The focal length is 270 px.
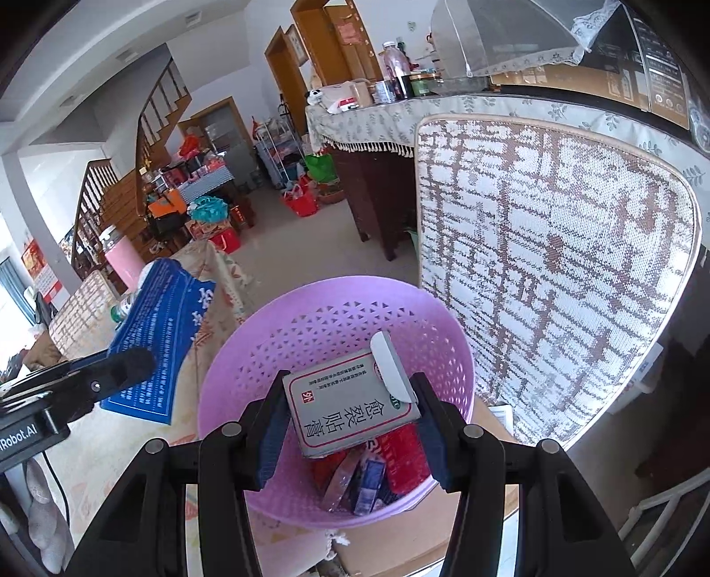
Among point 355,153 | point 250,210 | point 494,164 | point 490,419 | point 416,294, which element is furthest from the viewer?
point 250,210

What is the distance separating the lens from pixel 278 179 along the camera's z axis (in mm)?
3610

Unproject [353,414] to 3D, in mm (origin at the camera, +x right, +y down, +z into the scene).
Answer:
(1, 39, 93)

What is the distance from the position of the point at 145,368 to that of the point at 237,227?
3.076 m

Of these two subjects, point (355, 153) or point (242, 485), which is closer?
point (242, 485)

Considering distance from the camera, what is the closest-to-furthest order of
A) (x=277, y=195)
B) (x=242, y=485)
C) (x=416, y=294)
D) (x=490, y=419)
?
(x=242, y=485) → (x=416, y=294) → (x=490, y=419) → (x=277, y=195)

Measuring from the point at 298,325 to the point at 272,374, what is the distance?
61 millimetres

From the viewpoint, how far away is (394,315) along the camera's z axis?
263mm

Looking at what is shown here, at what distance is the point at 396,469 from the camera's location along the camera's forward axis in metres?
0.256

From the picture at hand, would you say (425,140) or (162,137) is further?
(162,137)

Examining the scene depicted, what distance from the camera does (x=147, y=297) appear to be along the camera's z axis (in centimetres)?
12.2

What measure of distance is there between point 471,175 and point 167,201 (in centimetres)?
294.9

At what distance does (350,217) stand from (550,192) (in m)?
2.121

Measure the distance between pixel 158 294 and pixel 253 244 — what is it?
2619 mm

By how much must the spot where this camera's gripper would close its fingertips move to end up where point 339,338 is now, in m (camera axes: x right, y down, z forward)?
(-0.013, 0.000, 0.174)

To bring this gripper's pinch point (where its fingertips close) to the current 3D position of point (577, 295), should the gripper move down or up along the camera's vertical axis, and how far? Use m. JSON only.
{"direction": "up", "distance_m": 0.048}

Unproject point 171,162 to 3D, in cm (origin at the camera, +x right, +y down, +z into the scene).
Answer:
(-221.9, -179.2, 250.5)

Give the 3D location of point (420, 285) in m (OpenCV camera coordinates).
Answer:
(0.139, -0.041, 0.523)

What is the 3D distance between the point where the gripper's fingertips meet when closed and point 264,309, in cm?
15.2

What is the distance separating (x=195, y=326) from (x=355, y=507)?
251 millimetres

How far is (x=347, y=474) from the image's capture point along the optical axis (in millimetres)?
239

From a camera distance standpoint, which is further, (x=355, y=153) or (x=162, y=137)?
(x=162, y=137)

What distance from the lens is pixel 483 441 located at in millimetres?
67

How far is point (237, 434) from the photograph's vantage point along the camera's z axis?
0.073 meters

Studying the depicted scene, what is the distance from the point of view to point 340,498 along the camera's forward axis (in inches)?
9.25

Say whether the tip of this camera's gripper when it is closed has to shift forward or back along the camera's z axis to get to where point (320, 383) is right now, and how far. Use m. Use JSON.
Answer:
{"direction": "back", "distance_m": 0.028}

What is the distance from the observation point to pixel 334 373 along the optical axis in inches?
4.03
